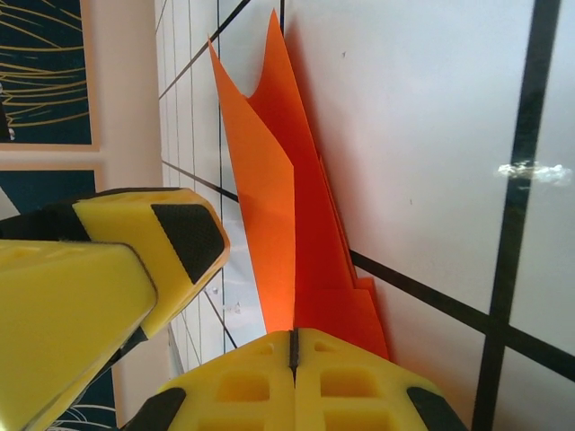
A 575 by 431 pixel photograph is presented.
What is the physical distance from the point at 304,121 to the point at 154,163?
1.869 ft

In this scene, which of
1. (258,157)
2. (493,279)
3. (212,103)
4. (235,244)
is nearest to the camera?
(493,279)

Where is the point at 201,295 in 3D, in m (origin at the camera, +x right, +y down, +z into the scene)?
(-0.082, 0.073, 0.340)

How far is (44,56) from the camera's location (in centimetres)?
54.8

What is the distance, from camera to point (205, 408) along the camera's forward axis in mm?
58

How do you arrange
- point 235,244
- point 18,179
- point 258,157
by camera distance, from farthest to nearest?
point 18,179 → point 235,244 → point 258,157

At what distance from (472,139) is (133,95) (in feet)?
2.103

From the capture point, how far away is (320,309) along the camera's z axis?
107 millimetres

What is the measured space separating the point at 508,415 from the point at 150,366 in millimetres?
781

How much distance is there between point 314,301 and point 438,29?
0.077m

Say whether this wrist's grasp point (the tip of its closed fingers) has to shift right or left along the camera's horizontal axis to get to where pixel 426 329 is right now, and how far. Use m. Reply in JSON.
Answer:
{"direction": "right", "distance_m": 0.029}

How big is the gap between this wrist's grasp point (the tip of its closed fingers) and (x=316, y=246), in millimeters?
32

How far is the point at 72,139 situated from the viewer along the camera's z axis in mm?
581

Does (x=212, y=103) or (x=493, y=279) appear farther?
(x=212, y=103)

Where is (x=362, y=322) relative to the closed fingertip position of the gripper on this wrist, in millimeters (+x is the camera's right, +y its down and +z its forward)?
(18, -6, 3)

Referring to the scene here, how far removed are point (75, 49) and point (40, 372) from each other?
0.645 metres

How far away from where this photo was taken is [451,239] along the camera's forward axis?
0.071 metres

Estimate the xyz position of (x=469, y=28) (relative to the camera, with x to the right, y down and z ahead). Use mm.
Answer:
(33, -35, 64)

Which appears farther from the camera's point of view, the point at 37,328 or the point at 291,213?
the point at 291,213

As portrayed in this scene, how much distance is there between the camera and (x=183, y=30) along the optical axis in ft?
1.092

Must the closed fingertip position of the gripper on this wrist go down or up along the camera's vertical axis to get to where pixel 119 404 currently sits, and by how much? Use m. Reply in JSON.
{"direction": "down", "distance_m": 0.340}

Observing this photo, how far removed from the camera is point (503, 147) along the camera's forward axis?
0.060m

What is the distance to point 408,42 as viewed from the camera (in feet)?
0.256

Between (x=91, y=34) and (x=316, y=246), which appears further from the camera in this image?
(x=91, y=34)

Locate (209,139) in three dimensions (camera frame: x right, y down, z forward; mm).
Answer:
(-57, -59, 262)

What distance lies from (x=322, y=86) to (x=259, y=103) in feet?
0.122

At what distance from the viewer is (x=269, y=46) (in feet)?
0.441
